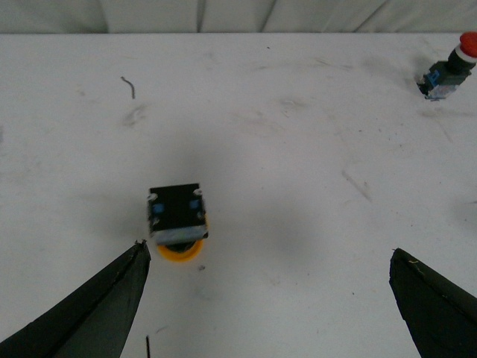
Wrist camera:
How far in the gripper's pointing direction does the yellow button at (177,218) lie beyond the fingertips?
70 millimeters ahead.
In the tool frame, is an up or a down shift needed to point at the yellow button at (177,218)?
Move the gripper down.
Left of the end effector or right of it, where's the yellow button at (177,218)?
My answer: left.
